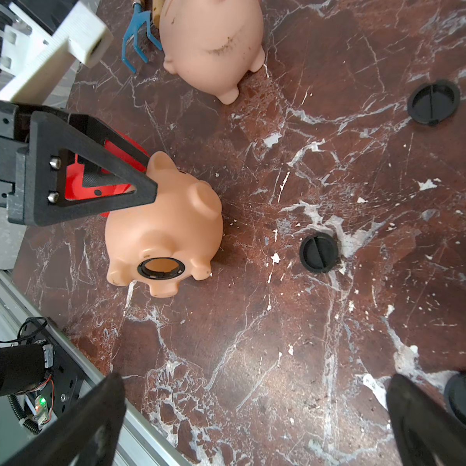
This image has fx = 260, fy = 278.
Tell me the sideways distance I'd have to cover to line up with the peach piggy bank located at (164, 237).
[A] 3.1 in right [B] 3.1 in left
B
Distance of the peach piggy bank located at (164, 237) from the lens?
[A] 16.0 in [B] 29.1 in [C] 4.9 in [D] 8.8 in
D
